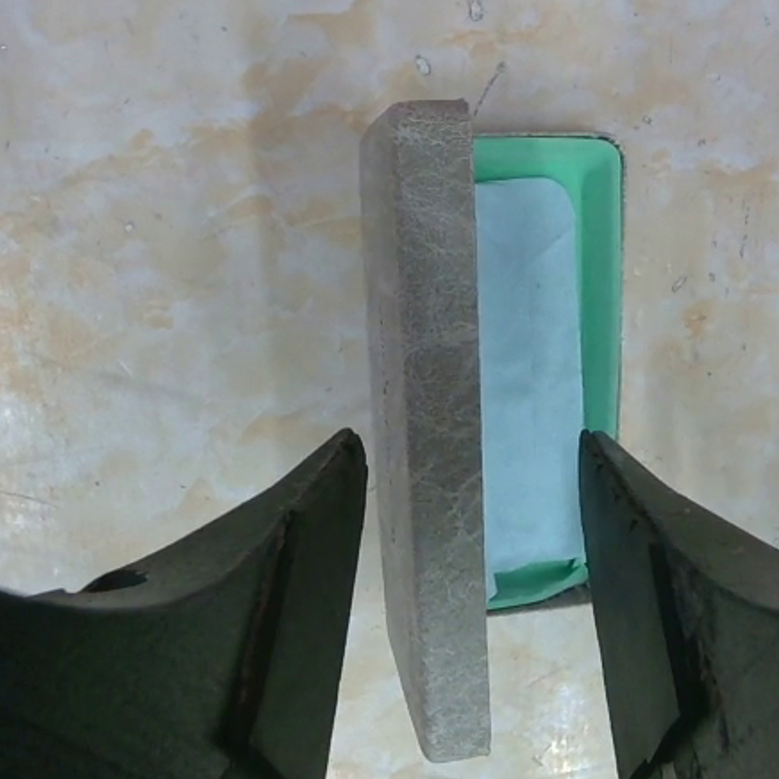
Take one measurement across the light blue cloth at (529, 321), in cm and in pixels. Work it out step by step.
True size ≈ 13.7 cm
Edges: (525, 179), (536, 561)
Size in the image = √((536 − 525)² + (561 − 179)²) = 382 px
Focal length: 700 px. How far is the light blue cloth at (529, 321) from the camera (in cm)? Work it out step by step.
Distance from the camera = focal length × true size / size in the image = 700 × 13.7 / 382 = 25.1 cm
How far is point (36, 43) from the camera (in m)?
0.194
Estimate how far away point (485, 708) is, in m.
0.170
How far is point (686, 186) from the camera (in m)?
0.244
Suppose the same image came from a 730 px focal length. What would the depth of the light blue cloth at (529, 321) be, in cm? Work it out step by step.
Distance from the camera = focal length × true size / size in the image = 730 × 13.7 / 382 = 26.2 cm
